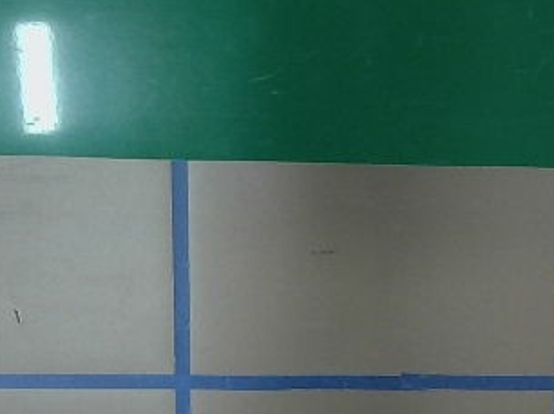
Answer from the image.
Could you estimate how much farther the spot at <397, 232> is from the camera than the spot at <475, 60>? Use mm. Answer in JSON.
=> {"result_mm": 99}
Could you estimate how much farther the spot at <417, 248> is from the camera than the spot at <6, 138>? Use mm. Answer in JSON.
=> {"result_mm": 95}
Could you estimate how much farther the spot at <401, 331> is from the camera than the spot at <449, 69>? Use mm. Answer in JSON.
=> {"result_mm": 116}
